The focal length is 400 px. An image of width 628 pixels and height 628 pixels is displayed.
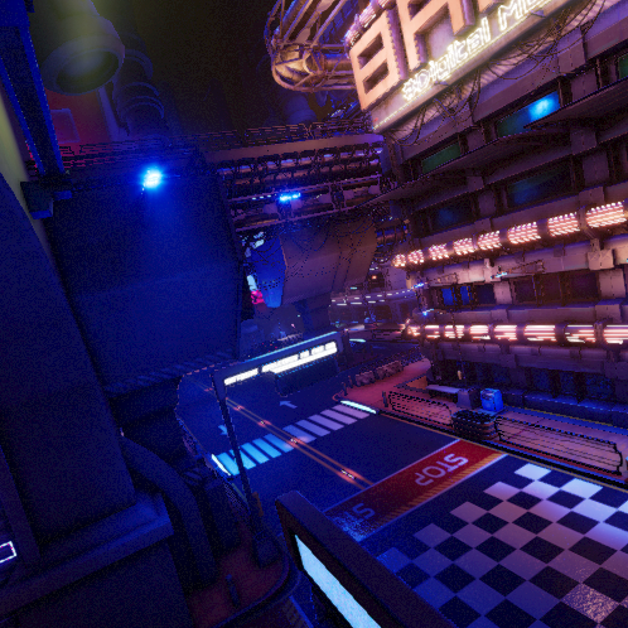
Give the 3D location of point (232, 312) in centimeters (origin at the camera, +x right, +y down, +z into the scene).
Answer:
(-293, -4, 1407)

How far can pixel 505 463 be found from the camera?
17.7 meters

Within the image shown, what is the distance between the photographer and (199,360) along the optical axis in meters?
14.9

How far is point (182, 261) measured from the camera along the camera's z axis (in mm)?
11815

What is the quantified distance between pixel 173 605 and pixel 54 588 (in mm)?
3402

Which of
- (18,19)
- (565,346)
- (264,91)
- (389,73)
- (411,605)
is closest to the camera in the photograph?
(411,605)

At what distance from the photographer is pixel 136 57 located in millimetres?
57636

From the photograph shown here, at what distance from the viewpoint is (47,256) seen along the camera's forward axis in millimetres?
7809

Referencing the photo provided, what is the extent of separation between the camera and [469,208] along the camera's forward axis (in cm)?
2304

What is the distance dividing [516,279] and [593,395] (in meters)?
6.46

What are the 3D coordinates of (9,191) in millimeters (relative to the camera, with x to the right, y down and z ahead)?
(-4327, -1732, 5483)

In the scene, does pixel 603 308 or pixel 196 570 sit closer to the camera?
pixel 196 570

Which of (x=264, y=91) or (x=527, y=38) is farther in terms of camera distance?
(x=264, y=91)

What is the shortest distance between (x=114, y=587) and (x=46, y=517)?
8.94 ft

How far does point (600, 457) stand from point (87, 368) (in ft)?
58.8

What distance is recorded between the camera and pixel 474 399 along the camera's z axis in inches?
930

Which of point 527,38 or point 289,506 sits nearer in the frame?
point 289,506

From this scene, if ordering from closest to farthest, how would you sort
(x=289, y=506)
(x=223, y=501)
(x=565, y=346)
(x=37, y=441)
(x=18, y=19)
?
1. (x=18, y=19)
2. (x=289, y=506)
3. (x=37, y=441)
4. (x=223, y=501)
5. (x=565, y=346)

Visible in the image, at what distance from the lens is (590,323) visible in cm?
1825

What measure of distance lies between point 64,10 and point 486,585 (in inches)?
772

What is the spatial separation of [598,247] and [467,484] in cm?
1087

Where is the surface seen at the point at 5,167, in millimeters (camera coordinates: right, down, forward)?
(-4534, -2143, 5691)

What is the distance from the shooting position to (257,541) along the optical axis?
14.1 m
